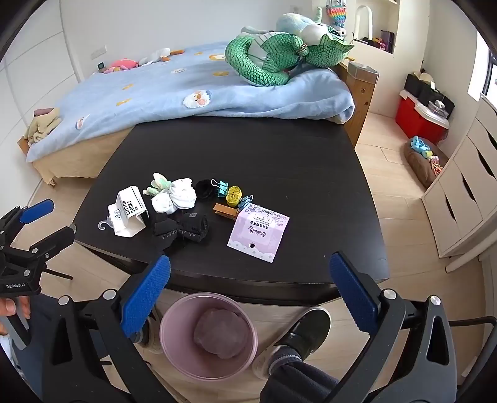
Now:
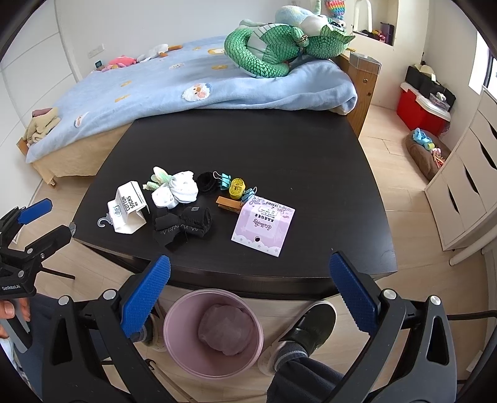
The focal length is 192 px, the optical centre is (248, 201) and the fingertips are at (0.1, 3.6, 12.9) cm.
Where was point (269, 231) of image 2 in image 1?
[263, 238]
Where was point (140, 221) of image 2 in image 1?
[139, 225]
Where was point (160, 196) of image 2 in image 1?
[159, 201]
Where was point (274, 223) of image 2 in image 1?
[268, 230]
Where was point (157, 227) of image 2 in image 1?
[155, 231]
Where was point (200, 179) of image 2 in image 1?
[198, 186]
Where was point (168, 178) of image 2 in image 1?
[168, 184]
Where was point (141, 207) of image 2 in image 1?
[141, 212]
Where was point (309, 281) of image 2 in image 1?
[304, 287]
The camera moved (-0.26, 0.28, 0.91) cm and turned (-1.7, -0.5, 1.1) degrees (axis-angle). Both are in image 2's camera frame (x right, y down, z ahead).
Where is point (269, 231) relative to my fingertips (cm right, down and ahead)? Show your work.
Match in image 1: (263, 238)
Lens distortion: small
Corrected for the turn = (263, 238) rotated by (1.7, 0.5, -1.1) degrees = (265, 232)
Parallax in x = 265 - 269 = -4 px, too small to triangulate
Depth ~ 23.1 cm
Right of the camera ~ 2.6 cm
Down from the camera ~ 3.8 cm
Offset = (right, down, depth) - fingertips = (2.6, 3.8, 23.1) - (0.1, 3.6, 12.9) = (2.5, 0.2, 10.2) cm
Between the fingers? no
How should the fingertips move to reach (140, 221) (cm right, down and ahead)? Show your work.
Match in image 1: (139, 225)
Lens distortion: too large to triangulate
Depth ~ 25.7 cm
Right of the camera ~ -16.4 cm
Down from the camera ~ 3.1 cm
Offset = (right, down, depth) - fingertips = (-16.4, 3.1, 25.7) - (0.1, 3.6, 12.9) = (-16.5, -0.5, 12.8) cm
Between the fingers? no
